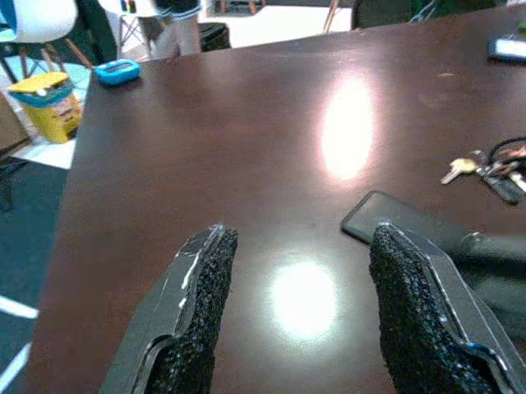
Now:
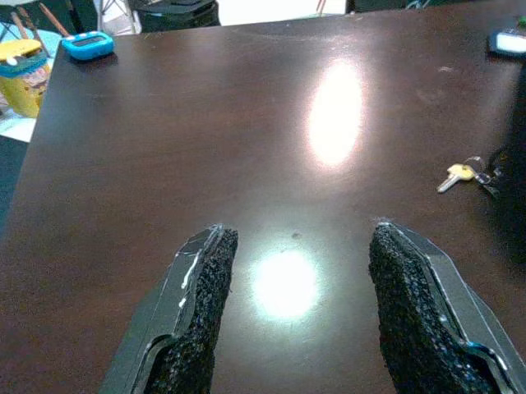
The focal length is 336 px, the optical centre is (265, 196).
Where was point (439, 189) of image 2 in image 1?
[442, 181]
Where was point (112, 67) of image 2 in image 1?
[138, 89]
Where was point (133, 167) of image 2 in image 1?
[161, 174]
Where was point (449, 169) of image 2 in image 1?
[451, 163]
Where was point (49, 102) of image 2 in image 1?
[86, 122]
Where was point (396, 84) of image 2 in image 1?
[400, 90]
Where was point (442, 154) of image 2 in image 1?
[445, 151]
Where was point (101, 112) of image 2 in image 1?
[130, 129]
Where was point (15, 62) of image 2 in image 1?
[44, 93]
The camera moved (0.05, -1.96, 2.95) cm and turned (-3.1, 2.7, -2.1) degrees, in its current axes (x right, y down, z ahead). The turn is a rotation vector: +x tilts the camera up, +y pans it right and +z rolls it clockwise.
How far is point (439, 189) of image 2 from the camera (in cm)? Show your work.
In image 1: (442, 181)
Lens distortion: small
With the camera's turn undone = (442, 181) rotated by (3.1, -2.7, 2.1) degrees = (424, 169)
Parallax in y = 169 - 189 = -20 px
Pixels from centre = 169 - 196 = -27 px
Depth = (focal length * move down - pixels from centre * move ahead) / parallax = (336 * (-1.96) - (-27) * 2.95) / (-20) = (-658.56 - (-79.65)) / (-20) = -578.91 / (-20) = 28.9 cm
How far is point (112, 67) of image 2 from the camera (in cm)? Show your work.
In image 1: (138, 89)
Lens distortion: small
With the camera's turn undone = (138, 89) rotated by (3.1, -2.7, 2.1) degrees = (121, 61)
Parallax in x = 121 - 112 = 9 px, too small to triangulate
Depth by eye ≈ 48.2 cm
